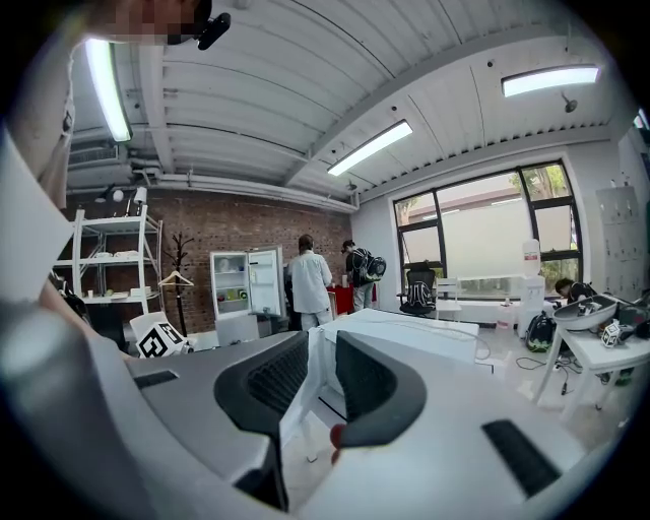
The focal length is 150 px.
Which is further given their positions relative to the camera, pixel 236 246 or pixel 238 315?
pixel 236 246

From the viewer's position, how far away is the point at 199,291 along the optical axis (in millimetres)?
1945

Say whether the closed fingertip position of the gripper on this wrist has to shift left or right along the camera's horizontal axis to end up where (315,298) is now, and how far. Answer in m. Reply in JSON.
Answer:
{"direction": "left", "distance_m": 0.104}

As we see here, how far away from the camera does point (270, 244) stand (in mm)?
2753

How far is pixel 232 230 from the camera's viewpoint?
2339 mm

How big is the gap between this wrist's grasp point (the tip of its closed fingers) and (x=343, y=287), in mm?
3052

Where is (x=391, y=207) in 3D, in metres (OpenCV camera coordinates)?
(1.551, -1.169, 3.363)

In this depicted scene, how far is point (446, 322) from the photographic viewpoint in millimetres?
423

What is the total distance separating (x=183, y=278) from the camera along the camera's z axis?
1483 millimetres

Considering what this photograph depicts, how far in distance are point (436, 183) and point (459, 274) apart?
1855 millimetres

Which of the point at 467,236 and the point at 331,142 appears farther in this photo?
the point at 467,236

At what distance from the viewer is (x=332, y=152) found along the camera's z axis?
214.2 centimetres

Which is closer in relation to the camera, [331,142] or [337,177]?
[331,142]

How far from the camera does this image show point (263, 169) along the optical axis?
93.28 inches

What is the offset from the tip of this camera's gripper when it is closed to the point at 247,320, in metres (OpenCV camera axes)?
(-1.044, 0.796, 1.730)

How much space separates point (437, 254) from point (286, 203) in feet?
10.810

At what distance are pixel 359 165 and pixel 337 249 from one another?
1.975 meters

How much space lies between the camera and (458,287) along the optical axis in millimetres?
2421

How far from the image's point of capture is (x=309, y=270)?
1.618 m

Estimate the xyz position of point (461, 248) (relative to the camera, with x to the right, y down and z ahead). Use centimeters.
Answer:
(260.0, -16.9, 236.9)

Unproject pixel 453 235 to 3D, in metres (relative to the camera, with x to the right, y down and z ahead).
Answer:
(2.503, -0.432, 2.482)

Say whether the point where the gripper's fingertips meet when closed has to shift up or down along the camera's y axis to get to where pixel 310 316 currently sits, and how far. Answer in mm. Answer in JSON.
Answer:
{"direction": "down", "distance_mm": 618}

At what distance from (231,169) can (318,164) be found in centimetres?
152.5

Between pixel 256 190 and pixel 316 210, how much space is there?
150.0 centimetres

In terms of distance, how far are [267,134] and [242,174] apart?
3.551 feet

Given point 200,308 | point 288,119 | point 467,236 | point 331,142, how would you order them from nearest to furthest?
point 288,119 < point 331,142 < point 200,308 < point 467,236

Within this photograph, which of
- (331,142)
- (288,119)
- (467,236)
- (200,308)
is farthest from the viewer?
(467,236)
